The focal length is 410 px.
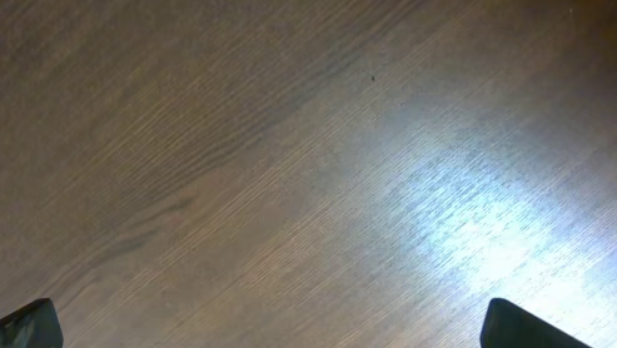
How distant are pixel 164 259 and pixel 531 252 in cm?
31.6

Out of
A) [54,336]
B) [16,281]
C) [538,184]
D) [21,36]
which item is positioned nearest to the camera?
[54,336]

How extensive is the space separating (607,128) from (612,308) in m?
0.177

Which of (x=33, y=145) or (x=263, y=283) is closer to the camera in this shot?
(x=33, y=145)

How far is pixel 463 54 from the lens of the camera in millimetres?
318

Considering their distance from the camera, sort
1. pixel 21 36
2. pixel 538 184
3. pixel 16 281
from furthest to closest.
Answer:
pixel 538 184, pixel 16 281, pixel 21 36

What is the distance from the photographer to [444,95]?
32.4cm

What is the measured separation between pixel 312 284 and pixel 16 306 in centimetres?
23.7

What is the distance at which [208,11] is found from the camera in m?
0.277

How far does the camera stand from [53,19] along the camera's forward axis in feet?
0.853

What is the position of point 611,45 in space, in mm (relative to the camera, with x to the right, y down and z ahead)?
(238, -102, 338)

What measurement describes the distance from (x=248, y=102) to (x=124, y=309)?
19.6 cm

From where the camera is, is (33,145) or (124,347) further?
(124,347)

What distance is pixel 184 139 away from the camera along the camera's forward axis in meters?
0.295

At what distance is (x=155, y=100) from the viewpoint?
28.5 cm

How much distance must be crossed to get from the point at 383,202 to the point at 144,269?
0.199 m

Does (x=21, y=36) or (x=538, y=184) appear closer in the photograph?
(x=21, y=36)

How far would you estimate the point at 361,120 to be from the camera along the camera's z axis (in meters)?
0.317

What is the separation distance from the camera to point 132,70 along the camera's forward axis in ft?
0.909

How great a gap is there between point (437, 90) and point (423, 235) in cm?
12.0

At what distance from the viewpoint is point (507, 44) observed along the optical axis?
0.323 m

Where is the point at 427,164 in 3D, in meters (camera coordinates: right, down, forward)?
(0.095, -0.008, 0.335)

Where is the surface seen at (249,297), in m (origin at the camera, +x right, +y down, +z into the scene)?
(-0.050, 0.103, 0.336)
